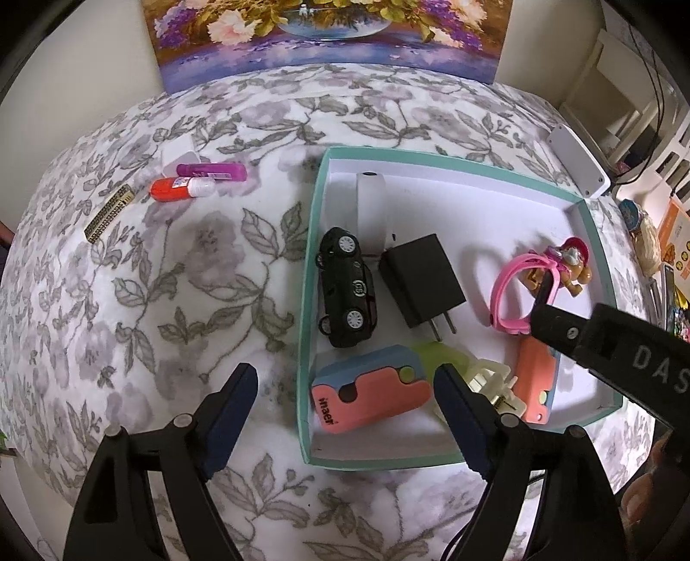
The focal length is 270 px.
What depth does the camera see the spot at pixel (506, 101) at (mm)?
292 mm
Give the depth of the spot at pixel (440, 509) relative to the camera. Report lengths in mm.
139 mm
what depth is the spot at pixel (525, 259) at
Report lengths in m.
0.154 m
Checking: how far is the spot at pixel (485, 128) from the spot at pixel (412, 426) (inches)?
13.7 in
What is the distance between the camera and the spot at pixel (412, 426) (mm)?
160 mm
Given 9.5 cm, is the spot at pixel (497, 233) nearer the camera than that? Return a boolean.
false
